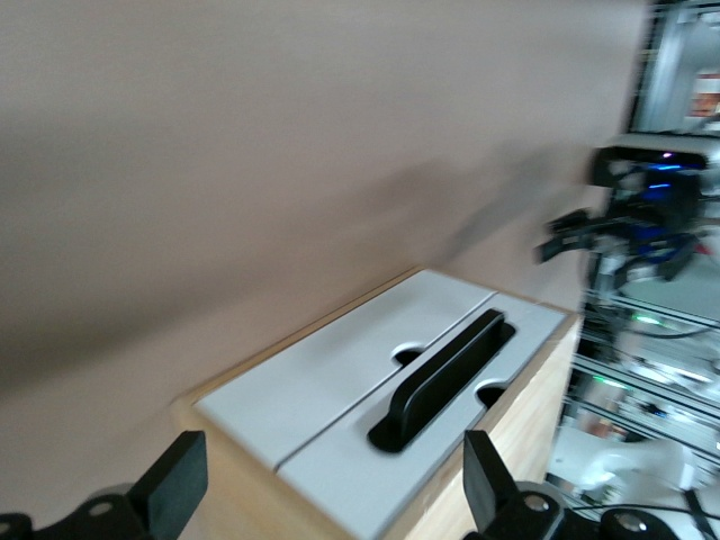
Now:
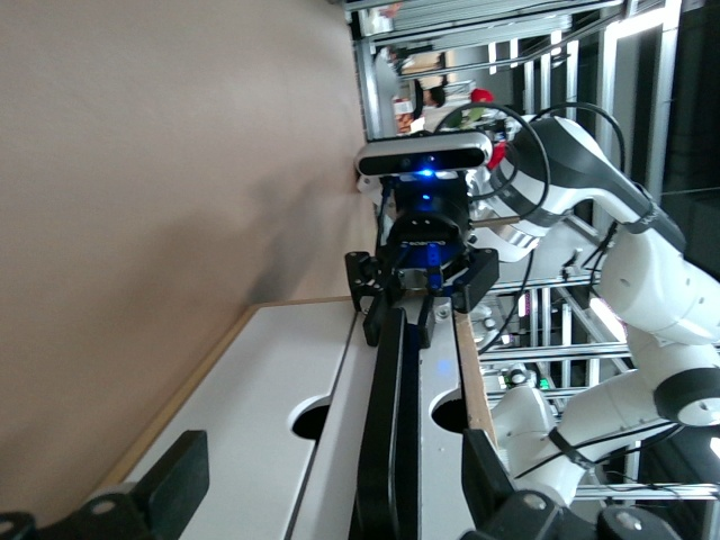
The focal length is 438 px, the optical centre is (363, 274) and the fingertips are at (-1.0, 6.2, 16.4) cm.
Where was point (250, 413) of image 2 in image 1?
[375, 336]
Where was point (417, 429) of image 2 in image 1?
[459, 390]
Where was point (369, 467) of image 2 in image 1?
[404, 388]
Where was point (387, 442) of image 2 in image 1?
[422, 380]
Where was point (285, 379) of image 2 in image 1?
[408, 325]
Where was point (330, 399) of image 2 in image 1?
[425, 349]
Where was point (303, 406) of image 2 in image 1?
[407, 345]
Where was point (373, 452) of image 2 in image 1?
[414, 380]
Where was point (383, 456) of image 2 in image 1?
[413, 385]
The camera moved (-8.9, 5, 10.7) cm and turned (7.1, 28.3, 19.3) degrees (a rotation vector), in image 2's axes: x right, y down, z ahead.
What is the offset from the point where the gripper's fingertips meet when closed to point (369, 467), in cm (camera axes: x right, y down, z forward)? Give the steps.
Match in image 1: (404, 388)
Lens distortion: small
With the camera's turn undone = (404, 388) rotated by (-7.1, -28.3, -19.3) degrees = (230, 473)
Parallax in x = 230 - 369 = -139 px
Pixels from centre = 230 - 363 = -133 px
Depth = (focal length * move right - pixels from centre * move ahead) / parallax = (438 * (-8.9) - (-133) * 10.7) / (-139) = (-3898.2 - (-1423.1)) / (-139) = -2475.1 / (-139) = 17.8 cm
Right of the camera = (x - centre x) * depth / focal length = (369 - 363) * 17.8 / 438 = 0.2 cm
Down from the camera = (y - centre y) * depth / focal length = (467 - 274) * 17.8 / 438 = 7.8 cm
From the fingertips = (right, down, depth) - fingertips = (0.2, 7.8, 17.8) - (-1.0, 6.2, 16.4) = (1.2, 1.6, 1.4) cm
Would closing now pinch that exact spot? no
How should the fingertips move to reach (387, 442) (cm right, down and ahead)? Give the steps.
Match in image 1: (422, 380)
Lens distortion: small
With the camera's turn undone = (422, 380) rotated by (-7.1, -28.3, -19.3) degrees = (246, 455)
Parallax in x = 246 - 387 = -141 px
Pixels from centre = 246 - 363 = -117 px
Depth = (focal length * move right - pixels from centre * move ahead) / parallax = (438 * (-8.9) - (-117) * 10.7) / (-141) = (-3898.2 - (-1251.9)) / (-141) = -2646.3 / (-141) = 18.8 cm
Right of the camera = (x - centre x) * depth / focal length = (387 - 363) * 18.8 / 438 = 1.0 cm
Down from the camera = (y - centre y) * depth / focal length = (442 - 274) * 18.8 / 438 = 7.2 cm
From the fingertips = (right, down, depth) - fingertips = (1.0, 7.2, 18.8) - (-1.0, 6.2, 16.4) = (2.0, 1.0, 2.4) cm
Would closing now pinch that exact spot? no
